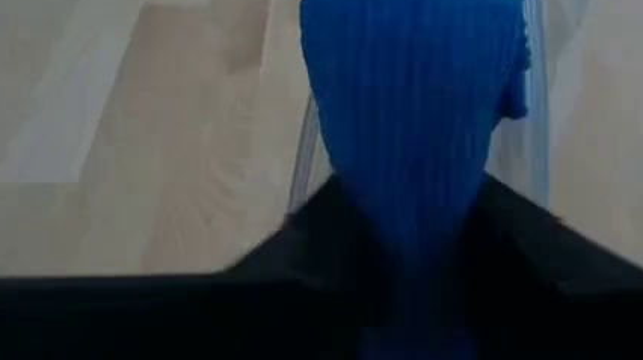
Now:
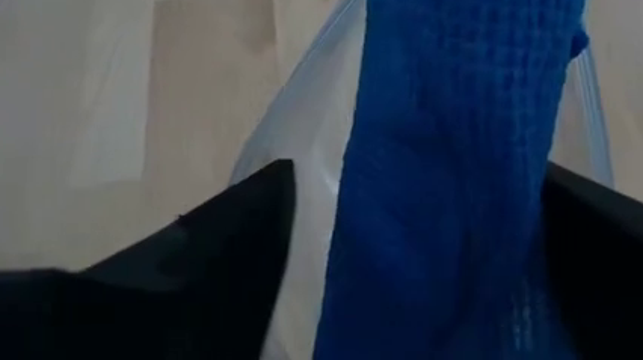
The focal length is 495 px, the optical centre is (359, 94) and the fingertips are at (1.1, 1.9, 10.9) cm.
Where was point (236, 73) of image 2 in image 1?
[210, 91]
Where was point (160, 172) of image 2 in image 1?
[96, 182]
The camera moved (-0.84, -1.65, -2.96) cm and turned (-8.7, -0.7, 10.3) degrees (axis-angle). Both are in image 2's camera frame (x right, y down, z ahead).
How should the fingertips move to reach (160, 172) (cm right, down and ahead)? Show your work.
Same point in image 1: (96, 182)
Lens distortion: small
Corrected for the turn = (96, 182) rotated by (8.7, 0.7, -10.3) degrees = (122, 150)
Parallax in x = 122 − 160 = -38 px
Pixels from centre = 122 − 359 = -237 px
Depth = (focal length × move right − pixels from centre × move ahead) ÷ parallax = (495 × (-0.84) − (-237) × (-2.96)) ÷ (-38) = (-415.8 − 701.52) ÷ (-38) = -1117.32 ÷ (-38) = 29.4 cm
Right of the camera = (x − centre x) × depth ÷ focal length = (160 − 359) × 29.4 ÷ 495 = -11.8 cm
Down from the camera = (y − centre y) × depth ÷ focal length = (172 − 94) × 29.4 ÷ 495 = 4.6 cm
Offset = (right, down, depth) − fingertips = (-11.8, 4.6, 29.4) − (1.1, 1.9, 10.9) = (-12.9, 2.7, 18.5) cm
Would the fingertips close on that exact spot? no
